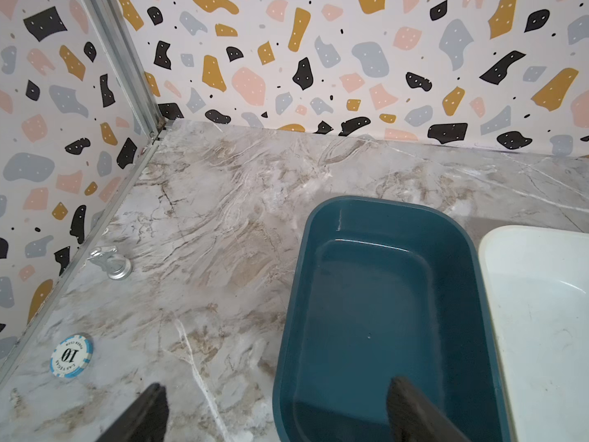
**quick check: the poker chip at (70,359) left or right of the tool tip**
Left, I think.

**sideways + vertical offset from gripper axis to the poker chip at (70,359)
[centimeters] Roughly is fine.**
Go 21 centimeters to the left and 15 centimeters down.

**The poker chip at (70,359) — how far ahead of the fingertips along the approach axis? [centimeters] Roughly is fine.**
Close to 14 centimeters.

